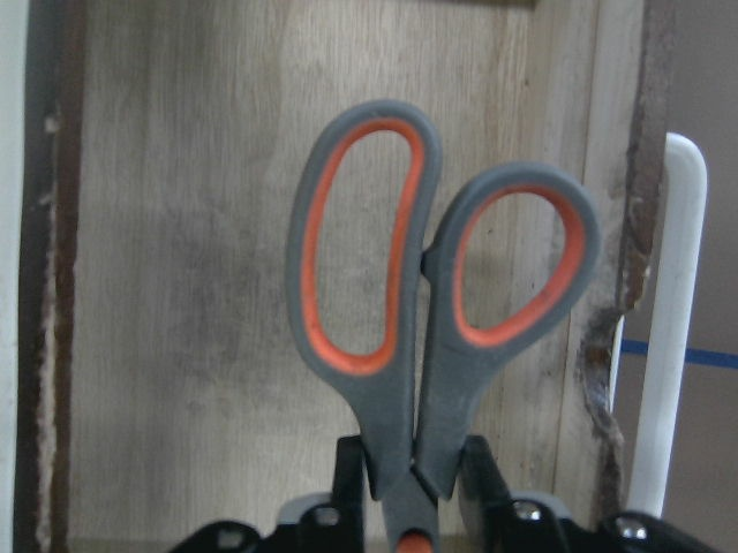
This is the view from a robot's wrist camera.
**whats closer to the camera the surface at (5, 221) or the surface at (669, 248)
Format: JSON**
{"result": "surface at (5, 221)"}

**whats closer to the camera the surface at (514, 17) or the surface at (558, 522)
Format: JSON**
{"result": "surface at (558, 522)"}

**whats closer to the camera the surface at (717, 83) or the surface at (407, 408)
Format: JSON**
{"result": "surface at (407, 408)"}

